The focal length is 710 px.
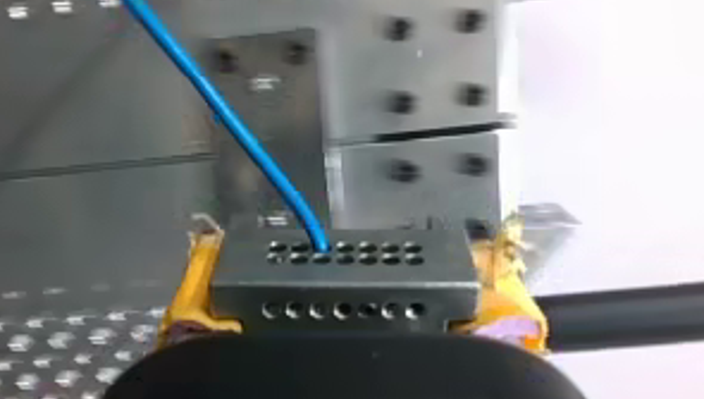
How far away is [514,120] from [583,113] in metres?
0.034

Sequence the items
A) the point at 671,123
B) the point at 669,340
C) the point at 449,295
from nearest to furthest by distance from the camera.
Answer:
the point at 449,295 → the point at 671,123 → the point at 669,340

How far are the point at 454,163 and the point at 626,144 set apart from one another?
9.1cm

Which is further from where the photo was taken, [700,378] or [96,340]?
[700,378]

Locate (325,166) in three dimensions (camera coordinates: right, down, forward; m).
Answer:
(-0.012, -0.015, 0.319)

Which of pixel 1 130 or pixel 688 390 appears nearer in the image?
pixel 1 130

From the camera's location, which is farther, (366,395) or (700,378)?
(700,378)

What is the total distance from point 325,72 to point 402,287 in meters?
0.214

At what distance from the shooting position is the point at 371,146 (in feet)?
1.045

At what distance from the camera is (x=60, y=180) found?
1.079 feet

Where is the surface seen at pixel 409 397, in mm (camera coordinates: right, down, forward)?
(6, 22, 78)

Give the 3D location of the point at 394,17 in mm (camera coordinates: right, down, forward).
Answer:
(18, -77, 308)

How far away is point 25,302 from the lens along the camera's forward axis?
342 mm

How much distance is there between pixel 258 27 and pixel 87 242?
0.423 feet

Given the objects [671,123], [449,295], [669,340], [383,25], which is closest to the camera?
[449,295]

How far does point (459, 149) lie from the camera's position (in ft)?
1.042

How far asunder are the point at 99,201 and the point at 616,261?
25.4 centimetres

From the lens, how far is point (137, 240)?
33.3 cm

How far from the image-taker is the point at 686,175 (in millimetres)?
349

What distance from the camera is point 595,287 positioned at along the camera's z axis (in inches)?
14.34

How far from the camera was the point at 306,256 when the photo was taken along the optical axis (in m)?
0.118

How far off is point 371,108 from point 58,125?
0.142 m

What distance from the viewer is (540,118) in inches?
13.57
